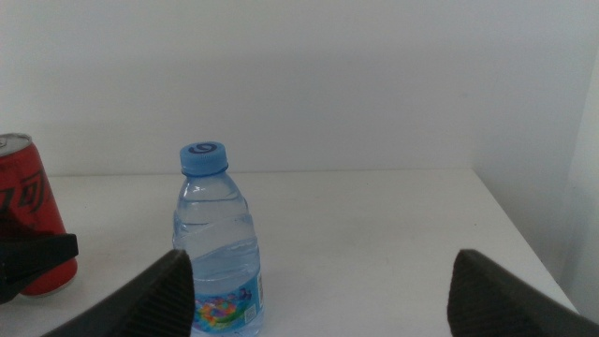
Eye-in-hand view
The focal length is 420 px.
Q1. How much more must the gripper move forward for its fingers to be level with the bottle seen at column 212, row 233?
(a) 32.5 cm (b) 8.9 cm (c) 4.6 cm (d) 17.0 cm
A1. (d)

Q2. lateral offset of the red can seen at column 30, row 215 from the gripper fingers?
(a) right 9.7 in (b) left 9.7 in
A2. (b)

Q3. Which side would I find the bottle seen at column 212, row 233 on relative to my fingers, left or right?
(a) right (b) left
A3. (b)

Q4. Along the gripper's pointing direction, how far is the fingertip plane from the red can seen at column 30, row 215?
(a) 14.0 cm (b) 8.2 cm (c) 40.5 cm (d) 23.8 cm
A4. (d)

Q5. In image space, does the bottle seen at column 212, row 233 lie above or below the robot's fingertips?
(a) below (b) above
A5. (b)

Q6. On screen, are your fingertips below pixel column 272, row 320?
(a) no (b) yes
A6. (a)

